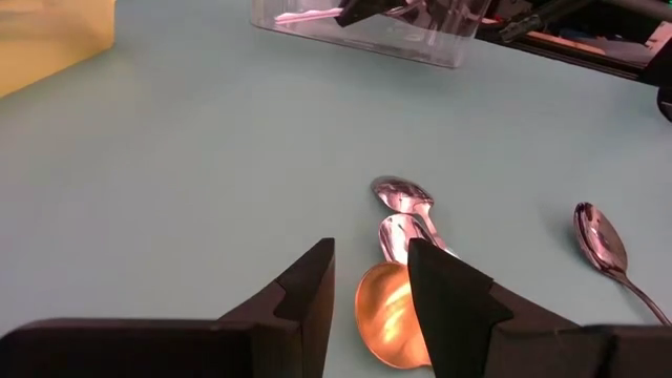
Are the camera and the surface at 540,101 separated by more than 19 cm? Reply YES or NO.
YES

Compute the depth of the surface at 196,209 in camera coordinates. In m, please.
The distance from the camera to the surface at 196,209 is 0.216 m.

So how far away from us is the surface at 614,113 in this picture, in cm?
The estimated depth of the surface at 614,113 from the camera is 40.8 cm.

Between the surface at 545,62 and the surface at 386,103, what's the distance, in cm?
The segment joining the surface at 545,62 and the surface at 386,103 has a length of 30.5 cm.

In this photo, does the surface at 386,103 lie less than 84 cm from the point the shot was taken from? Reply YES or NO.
YES

